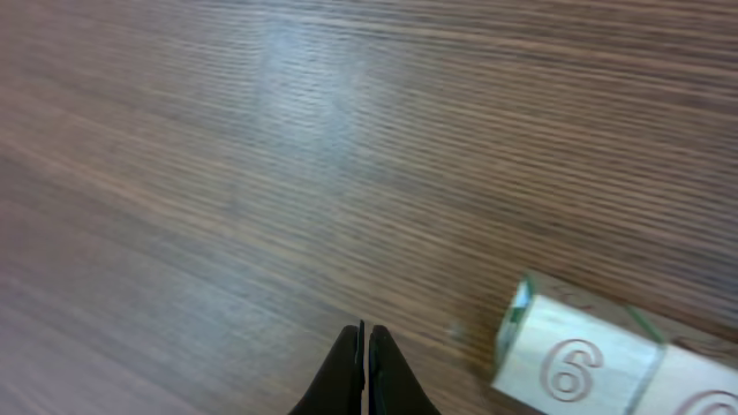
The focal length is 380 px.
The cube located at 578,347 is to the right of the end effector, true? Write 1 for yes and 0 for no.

1

